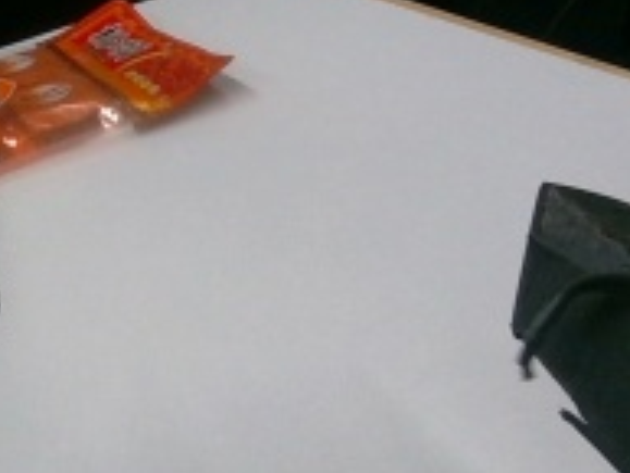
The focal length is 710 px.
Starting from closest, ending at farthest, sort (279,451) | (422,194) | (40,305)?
(279,451), (40,305), (422,194)

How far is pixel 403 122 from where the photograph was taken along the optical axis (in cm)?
46.4

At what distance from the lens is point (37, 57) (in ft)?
1.700

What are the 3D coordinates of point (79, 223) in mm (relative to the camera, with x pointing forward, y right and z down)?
(383, -131, -7)

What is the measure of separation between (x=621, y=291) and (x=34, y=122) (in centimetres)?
42.1

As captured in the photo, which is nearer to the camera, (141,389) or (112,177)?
(141,389)

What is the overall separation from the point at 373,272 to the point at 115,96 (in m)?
0.230

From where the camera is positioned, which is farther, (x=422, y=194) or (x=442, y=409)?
(x=422, y=194)

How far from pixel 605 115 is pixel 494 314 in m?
0.198

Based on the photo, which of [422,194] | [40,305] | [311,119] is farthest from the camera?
[311,119]

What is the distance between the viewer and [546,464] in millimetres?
273

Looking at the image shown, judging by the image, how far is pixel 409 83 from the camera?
50.6 centimetres

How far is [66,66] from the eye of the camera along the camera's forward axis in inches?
19.92

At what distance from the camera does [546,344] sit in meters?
0.099

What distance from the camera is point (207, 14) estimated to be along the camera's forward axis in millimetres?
622

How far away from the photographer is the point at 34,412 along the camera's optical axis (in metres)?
0.282

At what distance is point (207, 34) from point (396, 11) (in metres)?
0.161

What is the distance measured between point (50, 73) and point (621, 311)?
481 millimetres

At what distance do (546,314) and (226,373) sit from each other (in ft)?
0.722

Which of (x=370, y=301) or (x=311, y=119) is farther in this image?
(x=311, y=119)

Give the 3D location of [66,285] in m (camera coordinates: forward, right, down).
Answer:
(0.344, -0.124, 0.025)

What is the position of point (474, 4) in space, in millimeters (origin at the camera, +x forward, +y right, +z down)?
(1633, 348, -517)

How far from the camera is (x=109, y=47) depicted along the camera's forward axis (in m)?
0.549
